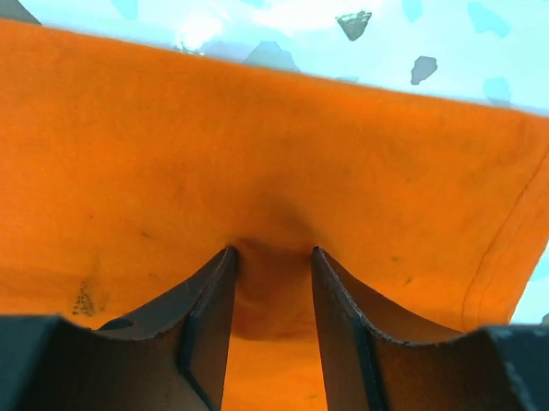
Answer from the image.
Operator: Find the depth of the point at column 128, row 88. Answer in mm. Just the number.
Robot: 124
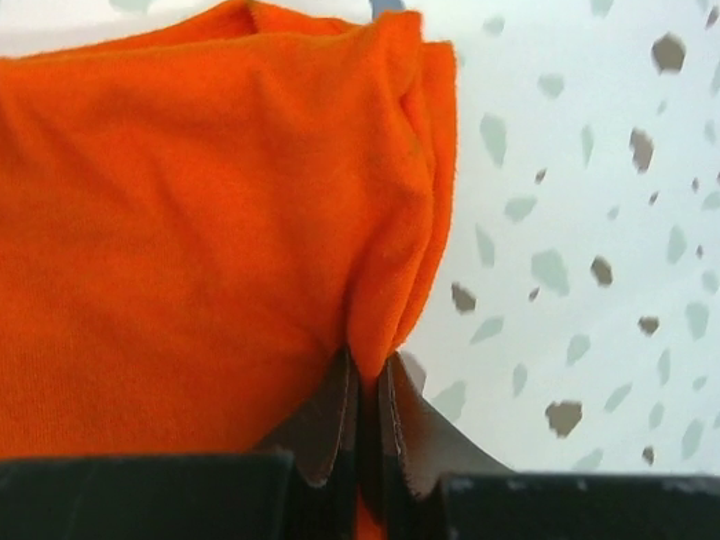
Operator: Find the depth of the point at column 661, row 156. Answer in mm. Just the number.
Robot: 224
